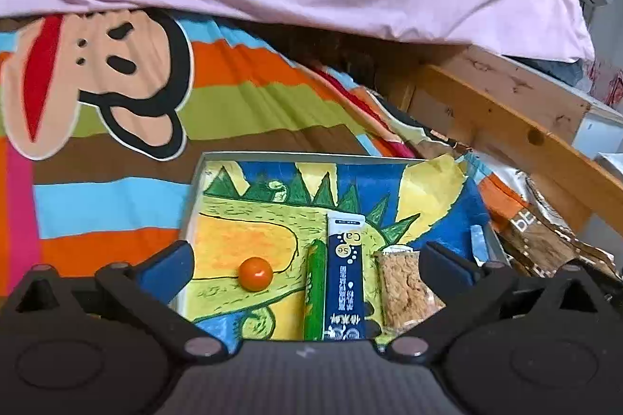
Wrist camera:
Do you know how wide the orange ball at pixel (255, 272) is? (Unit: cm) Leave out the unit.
3.4

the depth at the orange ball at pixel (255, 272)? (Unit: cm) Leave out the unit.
33.0

